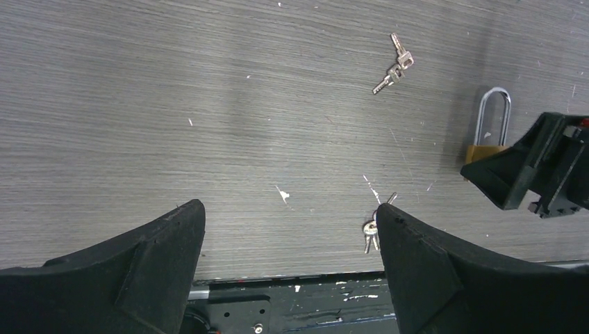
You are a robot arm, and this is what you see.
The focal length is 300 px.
Bucketing x into two bins where bin 0 is the right half, which does the padlock @ (x=479, y=151) fall in, column 1 or column 0?
column 0
To separate the padlock @ (x=479, y=151) from the silver key @ (x=367, y=227) by inserting the gripper between them, on which side of the padlock @ (x=479, y=151) does it enter in the image, right or left?
left
